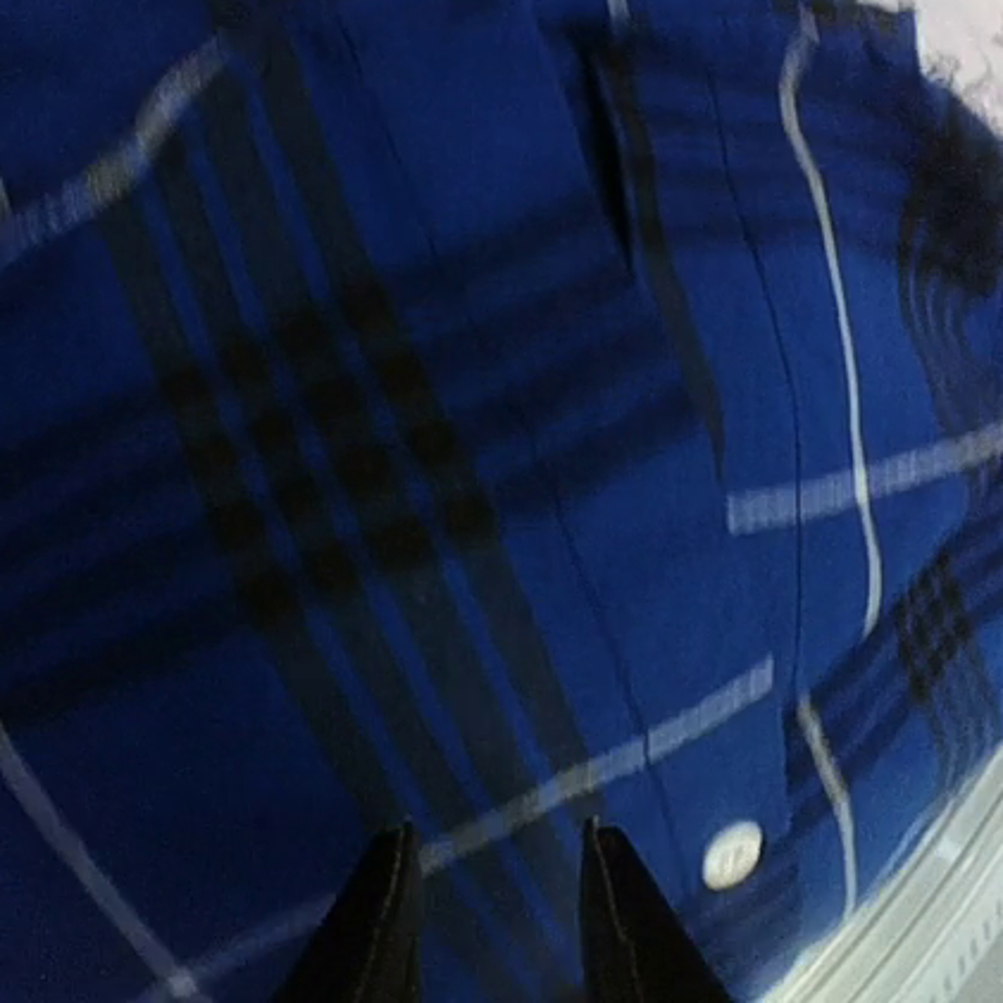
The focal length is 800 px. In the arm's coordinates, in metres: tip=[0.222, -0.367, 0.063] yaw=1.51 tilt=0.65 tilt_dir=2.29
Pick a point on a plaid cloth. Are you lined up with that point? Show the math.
Plaid cloth: at (132, 187)
Going straight down, the gripper lands at: (445, 815)
Error right in the picture ~ -0.041 m
Error up in the picture ~ 0.093 m
Picture right, in the arm's axes = (cos(yaw), sin(yaw)) = (cos(1.51), sin(1.51)) = (0.061, 0.998)
Picture up, in the arm's axes = (-sin(yaw), cos(yaw)) = (-0.998, 0.061)
Move = error right * picture right + error up * picture up = -0.041 * (0.061, 0.998) + 0.093 * (-0.998, 0.061) = (-0.095, -0.035) m
Goal = tip + move = (0.222, -0.367) + (-0.095, -0.035) = (0.127, -0.402) m
Length of the move = sqrt((-0.095)**2 + (-0.035)**2) = 0.101 m
Lined up (within 0.02 m)? 0.101 >= 0.02, so no
